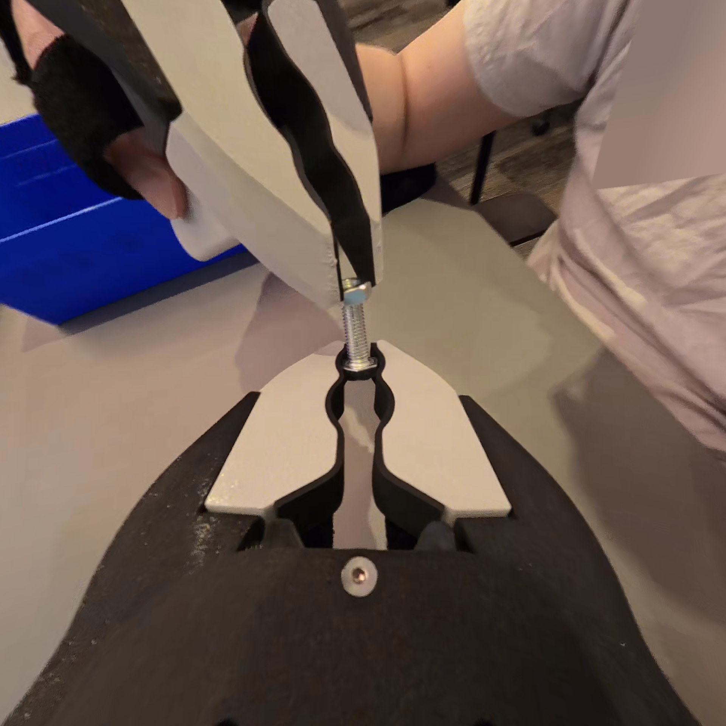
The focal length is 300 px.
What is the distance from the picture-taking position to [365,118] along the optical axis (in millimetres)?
105

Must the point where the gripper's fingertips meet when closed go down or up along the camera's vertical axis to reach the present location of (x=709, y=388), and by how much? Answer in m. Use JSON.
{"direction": "down", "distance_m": 0.027}

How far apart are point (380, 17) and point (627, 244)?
9.750ft

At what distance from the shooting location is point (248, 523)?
60 millimetres

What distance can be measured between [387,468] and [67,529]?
317 millimetres

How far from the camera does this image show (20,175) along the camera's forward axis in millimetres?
366

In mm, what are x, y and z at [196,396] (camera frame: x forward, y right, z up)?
(283, -154, -31)

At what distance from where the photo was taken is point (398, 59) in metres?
0.291

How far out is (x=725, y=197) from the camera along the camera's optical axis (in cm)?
19.3

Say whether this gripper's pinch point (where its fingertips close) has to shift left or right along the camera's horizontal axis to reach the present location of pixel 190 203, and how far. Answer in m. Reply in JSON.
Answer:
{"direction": "left", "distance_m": 0.054}

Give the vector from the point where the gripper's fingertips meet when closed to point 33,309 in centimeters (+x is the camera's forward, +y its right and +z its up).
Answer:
(16.7, -33.5, 4.6)

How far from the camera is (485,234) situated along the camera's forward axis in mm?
327

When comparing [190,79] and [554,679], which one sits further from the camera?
[190,79]

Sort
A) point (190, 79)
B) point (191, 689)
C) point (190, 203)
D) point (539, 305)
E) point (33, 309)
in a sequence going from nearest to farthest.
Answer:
point (191, 689) → point (190, 79) → point (190, 203) → point (539, 305) → point (33, 309)

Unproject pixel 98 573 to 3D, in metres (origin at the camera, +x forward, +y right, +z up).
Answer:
(0.052, -0.046, -0.036)

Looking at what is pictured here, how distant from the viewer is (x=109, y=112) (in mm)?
75

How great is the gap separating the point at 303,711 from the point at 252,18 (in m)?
0.183

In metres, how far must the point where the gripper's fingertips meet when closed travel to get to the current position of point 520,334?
0.193

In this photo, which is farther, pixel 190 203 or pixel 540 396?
pixel 540 396

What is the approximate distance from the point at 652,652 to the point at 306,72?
32.9 cm

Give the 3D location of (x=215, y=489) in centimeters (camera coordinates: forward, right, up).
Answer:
(6.6, -3.2, -2.7)

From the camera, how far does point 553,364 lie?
0.258m

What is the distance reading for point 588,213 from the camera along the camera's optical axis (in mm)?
269

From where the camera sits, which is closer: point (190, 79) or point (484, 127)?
point (190, 79)

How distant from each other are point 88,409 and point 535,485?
373mm

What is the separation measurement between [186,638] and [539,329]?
0.303 meters

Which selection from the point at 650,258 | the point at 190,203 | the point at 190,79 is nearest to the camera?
the point at 190,79
